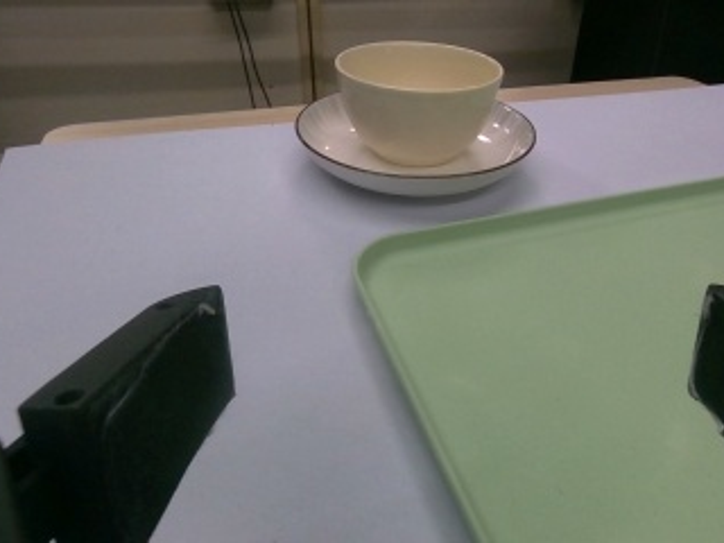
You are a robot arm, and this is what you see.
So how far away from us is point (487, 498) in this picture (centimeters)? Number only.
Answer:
17
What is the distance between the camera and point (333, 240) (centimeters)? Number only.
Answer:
31
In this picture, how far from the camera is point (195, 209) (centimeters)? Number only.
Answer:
33
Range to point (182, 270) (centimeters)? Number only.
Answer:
28
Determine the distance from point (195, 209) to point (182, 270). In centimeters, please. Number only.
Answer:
7
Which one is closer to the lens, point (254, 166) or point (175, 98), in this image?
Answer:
point (254, 166)
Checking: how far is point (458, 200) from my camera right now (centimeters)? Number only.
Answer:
34
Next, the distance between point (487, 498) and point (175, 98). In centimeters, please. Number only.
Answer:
149
